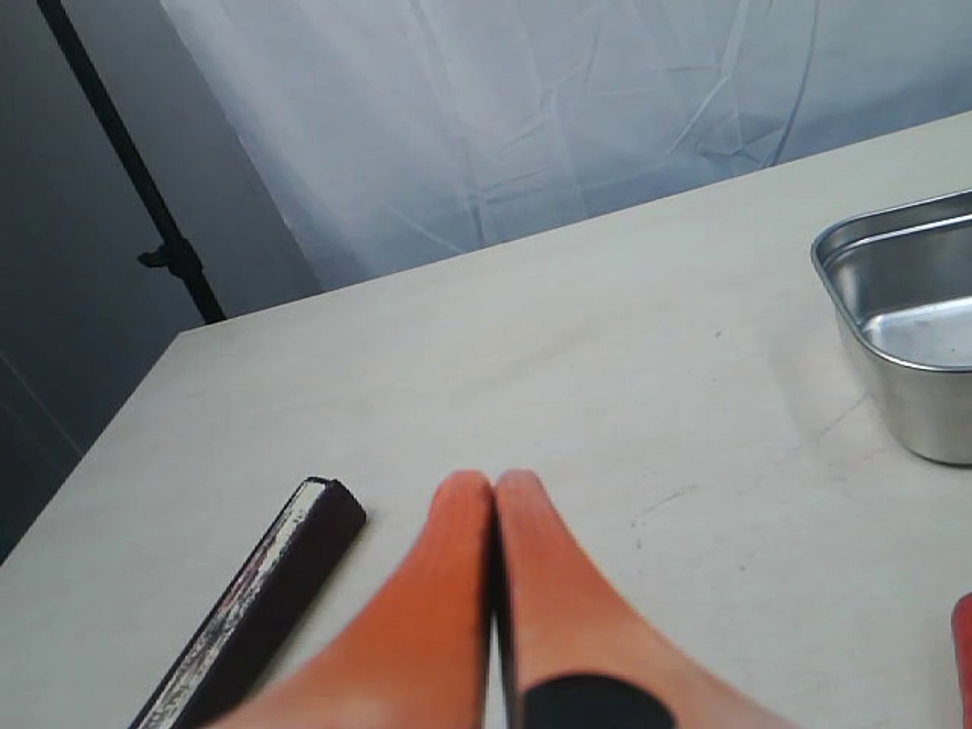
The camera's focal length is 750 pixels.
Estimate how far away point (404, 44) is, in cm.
68.5
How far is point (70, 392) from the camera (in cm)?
98.5
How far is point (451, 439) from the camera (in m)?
0.468
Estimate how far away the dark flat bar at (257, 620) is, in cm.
38.0
